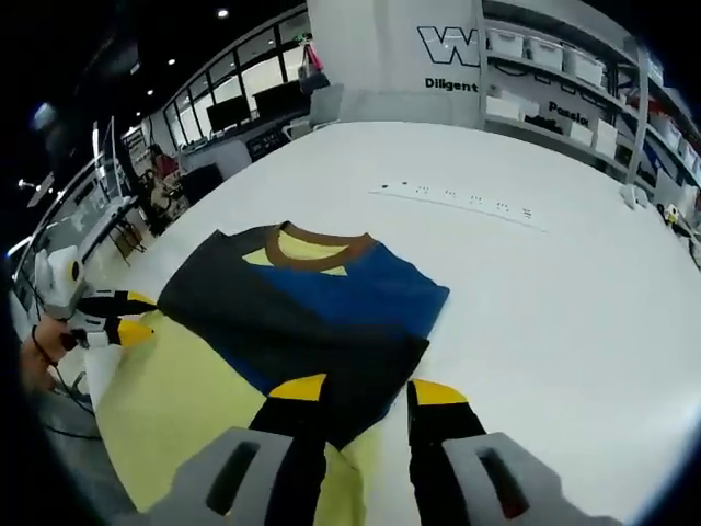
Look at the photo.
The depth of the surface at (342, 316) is 188mm.
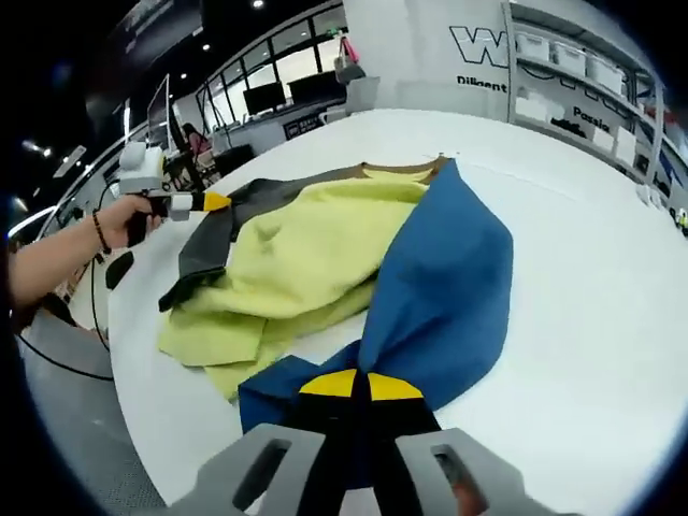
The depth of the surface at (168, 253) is 275mm.
